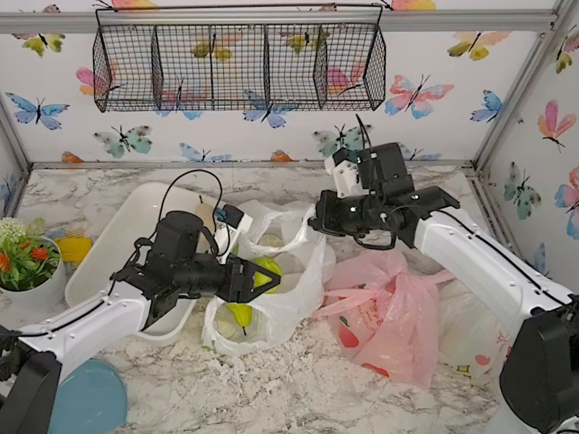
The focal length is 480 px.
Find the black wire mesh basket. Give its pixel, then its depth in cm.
(134, 59), 99.8 cm
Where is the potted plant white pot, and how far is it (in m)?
(20, 255), 0.856 m
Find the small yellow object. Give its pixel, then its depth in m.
(73, 249), 1.102 m
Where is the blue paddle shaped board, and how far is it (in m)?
(102, 397), 0.862 m
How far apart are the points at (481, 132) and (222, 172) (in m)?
0.65
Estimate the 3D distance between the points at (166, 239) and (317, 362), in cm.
42.2
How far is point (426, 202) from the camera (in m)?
0.64
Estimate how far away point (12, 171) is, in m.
1.22
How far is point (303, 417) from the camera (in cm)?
84.4
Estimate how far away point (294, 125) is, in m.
1.19
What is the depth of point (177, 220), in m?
0.70
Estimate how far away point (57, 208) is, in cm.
115.9
